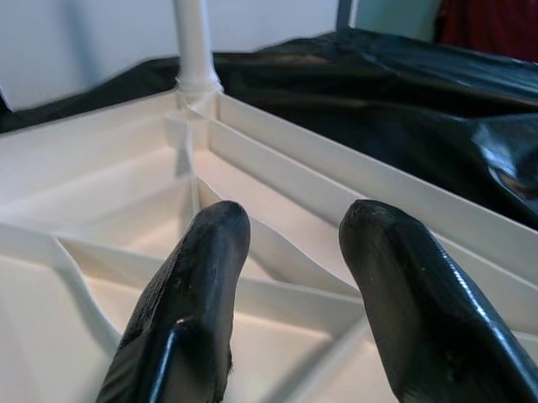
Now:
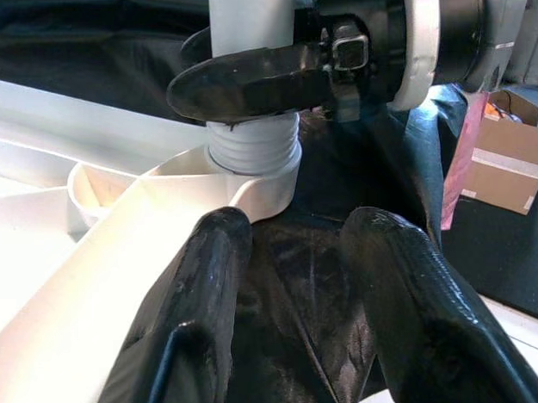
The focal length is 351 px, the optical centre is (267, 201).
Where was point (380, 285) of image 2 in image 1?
on the gripper
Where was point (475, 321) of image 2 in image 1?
on the gripper
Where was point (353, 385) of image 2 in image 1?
out of view
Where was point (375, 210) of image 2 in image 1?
on the gripper
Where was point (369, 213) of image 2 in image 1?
on the gripper
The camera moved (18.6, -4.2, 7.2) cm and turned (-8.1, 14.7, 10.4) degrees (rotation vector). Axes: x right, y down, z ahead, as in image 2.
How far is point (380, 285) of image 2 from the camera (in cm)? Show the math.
Match in image 1: it moves with the camera, so can't triangulate
Depth ≈ 7.7 cm
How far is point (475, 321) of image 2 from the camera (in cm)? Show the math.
Match in image 1: it moves with the camera, so can't triangulate
Depth ≈ 5.6 cm
